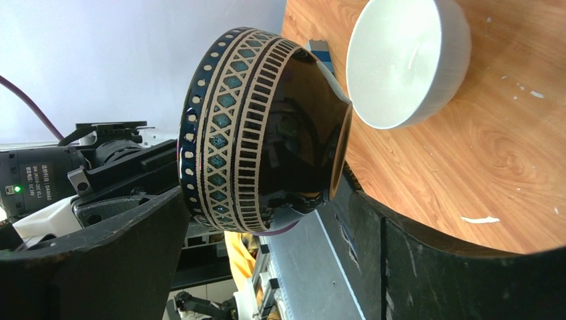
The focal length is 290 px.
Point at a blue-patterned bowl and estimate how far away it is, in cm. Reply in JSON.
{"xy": [265, 121], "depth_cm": 11.5}
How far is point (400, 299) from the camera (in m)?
0.083
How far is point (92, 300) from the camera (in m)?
0.073
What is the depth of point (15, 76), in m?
0.618
